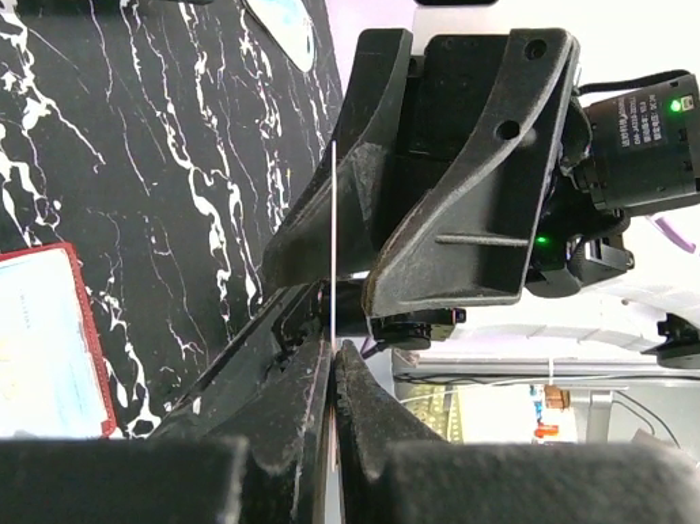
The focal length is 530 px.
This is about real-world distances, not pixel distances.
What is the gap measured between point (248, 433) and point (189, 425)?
11.94 inches

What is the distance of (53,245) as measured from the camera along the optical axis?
24.7 cm

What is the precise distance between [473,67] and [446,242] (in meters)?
0.079

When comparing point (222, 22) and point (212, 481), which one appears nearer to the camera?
point (212, 481)

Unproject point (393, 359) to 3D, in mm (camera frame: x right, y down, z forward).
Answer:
(72, 161, 882)

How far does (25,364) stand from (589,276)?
31.2cm

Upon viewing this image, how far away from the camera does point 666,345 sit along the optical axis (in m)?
0.486

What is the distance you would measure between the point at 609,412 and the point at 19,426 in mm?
832

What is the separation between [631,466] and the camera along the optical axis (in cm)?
3.3

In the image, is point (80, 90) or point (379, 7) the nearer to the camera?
point (80, 90)

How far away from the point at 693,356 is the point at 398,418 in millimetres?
490

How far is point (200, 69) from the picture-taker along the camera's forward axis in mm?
395

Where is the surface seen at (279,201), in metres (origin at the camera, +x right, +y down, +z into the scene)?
(-0.067, -0.057, 0.508)

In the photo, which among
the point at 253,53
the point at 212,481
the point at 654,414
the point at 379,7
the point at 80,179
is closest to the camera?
the point at 212,481

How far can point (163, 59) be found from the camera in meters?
0.354

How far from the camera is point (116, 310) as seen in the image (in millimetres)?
297

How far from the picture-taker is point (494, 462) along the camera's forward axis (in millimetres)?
33

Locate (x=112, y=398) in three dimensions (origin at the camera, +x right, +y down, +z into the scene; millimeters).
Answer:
(-132, 76, 288)

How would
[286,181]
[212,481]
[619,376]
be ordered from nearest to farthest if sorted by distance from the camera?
[212,481]
[286,181]
[619,376]

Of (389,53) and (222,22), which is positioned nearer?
(389,53)

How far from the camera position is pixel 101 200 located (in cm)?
29.2

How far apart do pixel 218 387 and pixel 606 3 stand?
23.89 inches

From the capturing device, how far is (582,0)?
634mm
